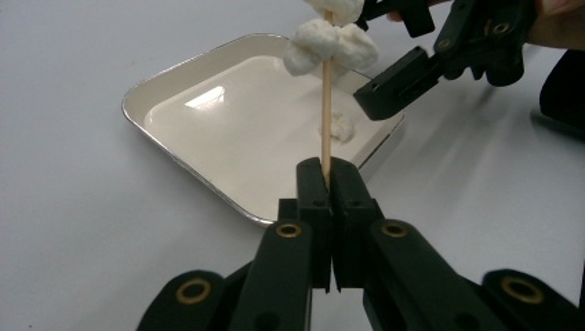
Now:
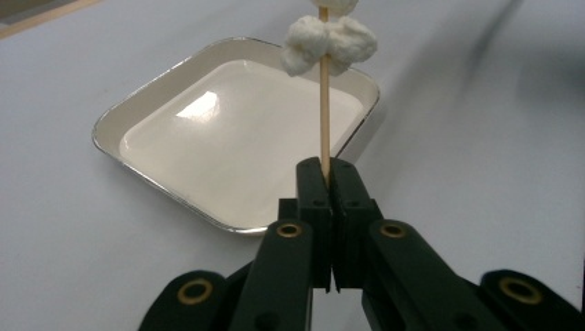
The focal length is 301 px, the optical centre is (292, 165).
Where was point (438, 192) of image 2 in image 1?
[450, 213]
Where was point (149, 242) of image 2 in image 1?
[169, 218]
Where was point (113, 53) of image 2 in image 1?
[144, 27]
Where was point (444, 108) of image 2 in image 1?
[462, 135]
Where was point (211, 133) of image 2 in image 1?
[237, 122]
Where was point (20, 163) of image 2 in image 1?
[41, 120]
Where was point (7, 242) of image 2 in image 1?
[25, 196]
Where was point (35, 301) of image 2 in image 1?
[50, 259]
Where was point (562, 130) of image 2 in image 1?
[569, 173]
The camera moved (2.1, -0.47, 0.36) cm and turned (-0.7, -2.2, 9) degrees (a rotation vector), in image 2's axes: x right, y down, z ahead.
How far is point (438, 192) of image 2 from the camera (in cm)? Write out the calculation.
Match in image 1: (450, 213)
Lens distortion: small
Corrected for the turn = (450, 213) rotated by (0.7, 2.2, -9) degrees = (470, 184)
Parallax in x = 470 − 438 = 32 px
Pixels from centre = 470 − 292 = 178 px
Depth = (focal length × move right − pixels from centre × move ahead) ÷ parallax = (301 × 2.1 − 178 × 0.36) ÷ 32 = (632.1 − 64.08) ÷ 32 = 568.02 ÷ 32 = 17.8 cm
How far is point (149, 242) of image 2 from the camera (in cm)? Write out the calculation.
Match in image 1: (169, 218)
Lens distortion: small
Corrected for the turn = (169, 218) rotated by (0.7, 2.2, -9) degrees = (192, 231)
Parallax in x = 192 − 149 = 43 px
Pixels from centre = 192 − 292 = -100 px
Depth = (focal length × move right − pixels from centre × move ahead) ÷ parallax = (301 × 2.1 − (-100) × 0.36) ÷ 43 = (632.1 − (-36)) ÷ 43 = 668.1 ÷ 43 = 15.5 cm
